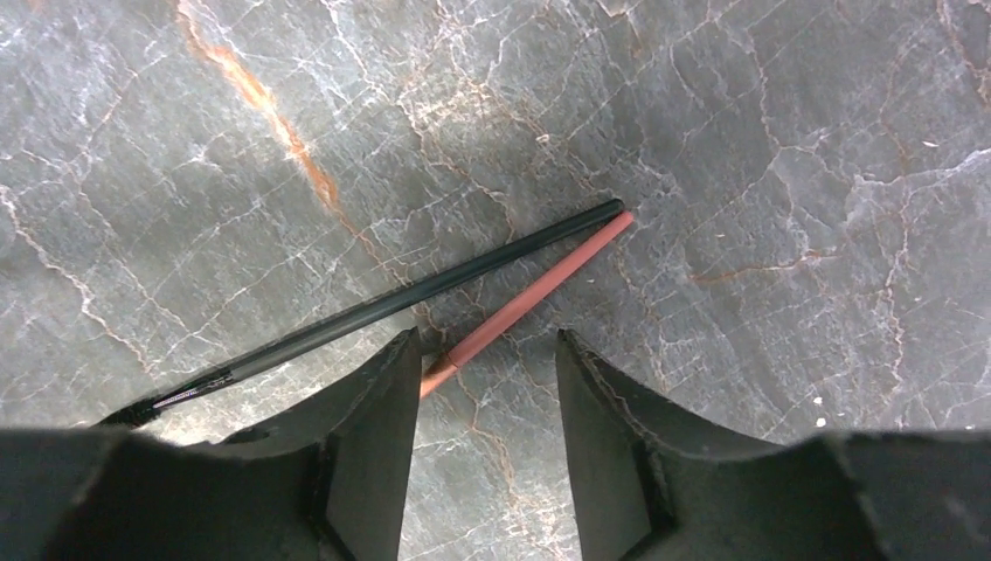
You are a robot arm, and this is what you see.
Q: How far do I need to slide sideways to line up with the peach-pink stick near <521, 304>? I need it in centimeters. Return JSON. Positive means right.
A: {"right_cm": 1.0}
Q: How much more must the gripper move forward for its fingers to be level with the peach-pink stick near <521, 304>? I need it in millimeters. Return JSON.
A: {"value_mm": 8}
